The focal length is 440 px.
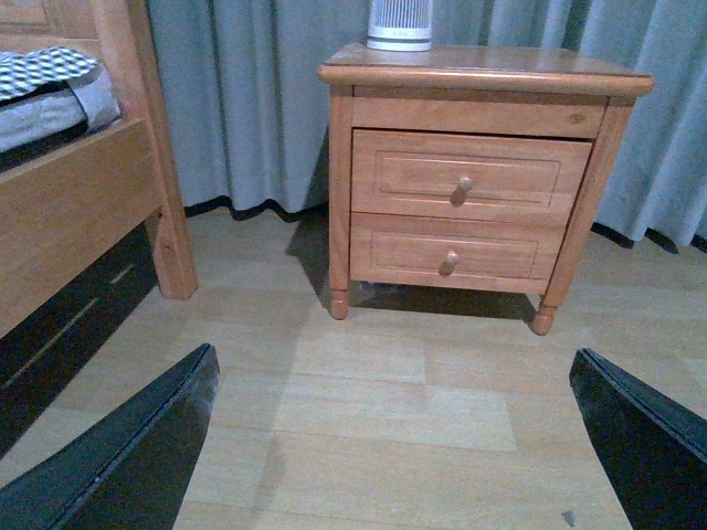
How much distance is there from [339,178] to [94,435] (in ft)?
2.172

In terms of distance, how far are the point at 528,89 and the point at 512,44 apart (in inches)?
16.08

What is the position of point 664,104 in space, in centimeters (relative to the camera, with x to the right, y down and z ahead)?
(70.9, -38.1, 99.4)

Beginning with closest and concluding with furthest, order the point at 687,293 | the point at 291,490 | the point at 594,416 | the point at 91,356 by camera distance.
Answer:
the point at 594,416 → the point at 291,490 → the point at 91,356 → the point at 687,293

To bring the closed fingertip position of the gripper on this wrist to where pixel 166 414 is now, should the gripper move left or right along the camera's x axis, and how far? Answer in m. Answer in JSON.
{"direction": "left", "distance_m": 0.042}

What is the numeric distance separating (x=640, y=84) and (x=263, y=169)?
33.11 inches

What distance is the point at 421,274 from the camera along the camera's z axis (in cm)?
81.1

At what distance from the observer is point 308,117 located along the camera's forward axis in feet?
3.410

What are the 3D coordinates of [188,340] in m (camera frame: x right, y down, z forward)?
(-0.315, 0.132, 0.841)

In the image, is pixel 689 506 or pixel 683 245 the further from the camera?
pixel 683 245

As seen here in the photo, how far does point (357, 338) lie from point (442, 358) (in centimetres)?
16.6

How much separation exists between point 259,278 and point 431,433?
54.2 cm

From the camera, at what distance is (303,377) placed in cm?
77.6

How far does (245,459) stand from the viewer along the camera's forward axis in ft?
2.085

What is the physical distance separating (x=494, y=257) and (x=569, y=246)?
12.2cm

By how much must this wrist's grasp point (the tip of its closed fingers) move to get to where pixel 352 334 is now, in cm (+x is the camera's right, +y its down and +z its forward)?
(-0.9, 10.2, 77.0)

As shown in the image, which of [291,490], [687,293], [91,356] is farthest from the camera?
[687,293]

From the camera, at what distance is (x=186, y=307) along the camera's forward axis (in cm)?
92.6

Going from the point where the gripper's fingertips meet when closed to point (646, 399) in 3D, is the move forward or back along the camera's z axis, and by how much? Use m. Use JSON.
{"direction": "back", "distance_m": 0.022}

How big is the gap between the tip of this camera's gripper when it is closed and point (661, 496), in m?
0.054

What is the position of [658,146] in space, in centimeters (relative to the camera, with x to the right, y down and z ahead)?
(72.4, -29.6, 103.4)

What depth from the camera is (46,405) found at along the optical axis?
2.249ft

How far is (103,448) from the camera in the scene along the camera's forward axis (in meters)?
0.067

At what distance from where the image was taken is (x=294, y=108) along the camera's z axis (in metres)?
1.023

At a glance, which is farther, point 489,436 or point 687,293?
point 687,293

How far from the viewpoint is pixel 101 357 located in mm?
787
